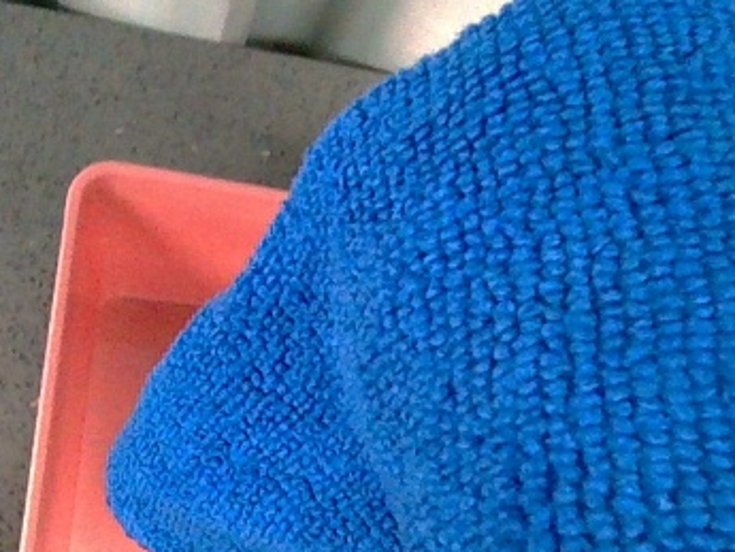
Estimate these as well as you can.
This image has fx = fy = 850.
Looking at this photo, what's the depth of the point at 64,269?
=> Looks like 26.6cm.
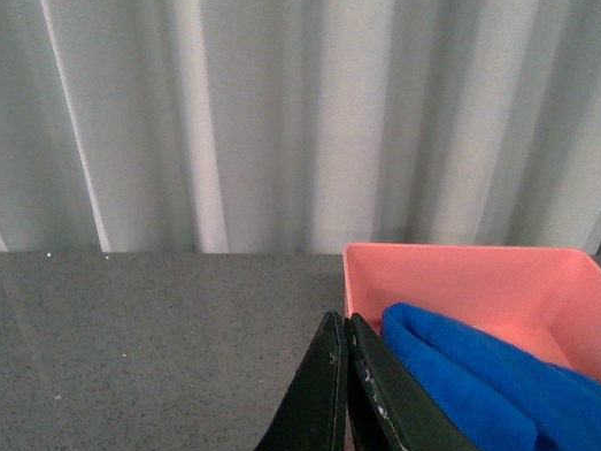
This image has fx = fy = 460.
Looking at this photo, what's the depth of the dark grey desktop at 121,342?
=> Looks like 49.1cm.
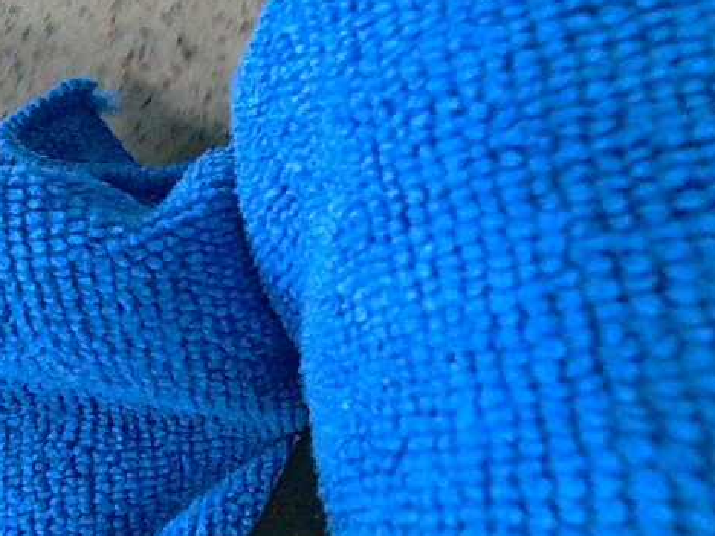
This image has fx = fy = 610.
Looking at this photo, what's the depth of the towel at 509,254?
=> Looks like 5.4cm.
